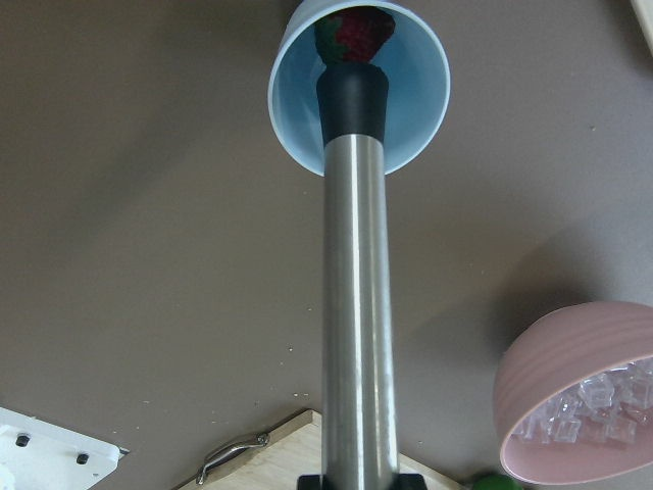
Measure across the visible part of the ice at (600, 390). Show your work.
True span ≈ 2.8 cm
Edges: (581, 397), (613, 387)
Span in the image = √((613 - 581)² + (397 - 387)²) = 34 px
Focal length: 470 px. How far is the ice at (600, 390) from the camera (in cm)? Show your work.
Depth = focal length · true span / span in the image = 470 · 2.8 / 34 = 38.7 cm
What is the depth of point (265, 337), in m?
0.412
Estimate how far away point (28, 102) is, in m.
0.264
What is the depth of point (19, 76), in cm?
25.5
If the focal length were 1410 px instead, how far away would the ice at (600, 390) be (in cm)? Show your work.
Depth = focal length · true span / span in the image = 1410 · 2.8 / 34 = 116.1 cm
